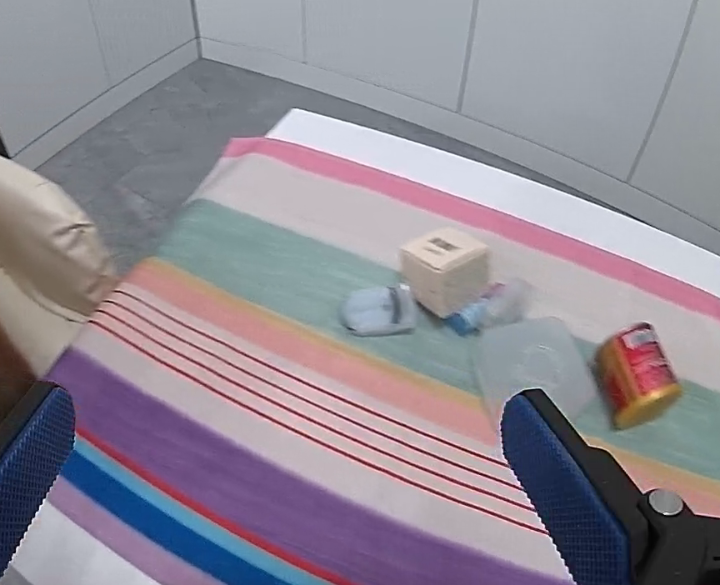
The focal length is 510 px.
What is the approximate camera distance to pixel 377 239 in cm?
45.5

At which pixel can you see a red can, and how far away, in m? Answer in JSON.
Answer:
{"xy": [637, 376], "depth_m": 0.330}

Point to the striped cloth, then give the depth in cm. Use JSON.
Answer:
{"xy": [283, 451], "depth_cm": 33.5}

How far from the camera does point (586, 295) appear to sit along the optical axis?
43.1 cm

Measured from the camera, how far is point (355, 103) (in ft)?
4.49

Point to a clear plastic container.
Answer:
(533, 363)

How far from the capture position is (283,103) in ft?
4.47

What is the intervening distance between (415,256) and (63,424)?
0.31 meters

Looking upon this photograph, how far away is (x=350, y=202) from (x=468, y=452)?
0.26 meters

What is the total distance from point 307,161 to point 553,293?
0.912ft

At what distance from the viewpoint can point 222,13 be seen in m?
1.35

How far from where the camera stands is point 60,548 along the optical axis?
0.887ft

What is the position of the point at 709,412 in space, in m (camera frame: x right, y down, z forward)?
(0.307, 0.111, 0.363)

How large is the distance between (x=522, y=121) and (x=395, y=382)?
99.4 cm

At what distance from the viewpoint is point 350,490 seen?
0.32 m

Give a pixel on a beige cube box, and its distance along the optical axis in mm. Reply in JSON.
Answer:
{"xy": [443, 262], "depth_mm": 366}

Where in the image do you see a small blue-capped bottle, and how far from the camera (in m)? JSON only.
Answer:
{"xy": [487, 304], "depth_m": 0.390}

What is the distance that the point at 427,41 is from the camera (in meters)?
1.13

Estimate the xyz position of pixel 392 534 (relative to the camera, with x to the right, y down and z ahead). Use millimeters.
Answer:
(25, 156, 305)

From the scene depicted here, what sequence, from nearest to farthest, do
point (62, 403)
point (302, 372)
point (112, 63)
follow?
point (62, 403), point (302, 372), point (112, 63)

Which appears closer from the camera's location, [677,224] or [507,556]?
[507,556]

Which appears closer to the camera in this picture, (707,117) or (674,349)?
(674,349)
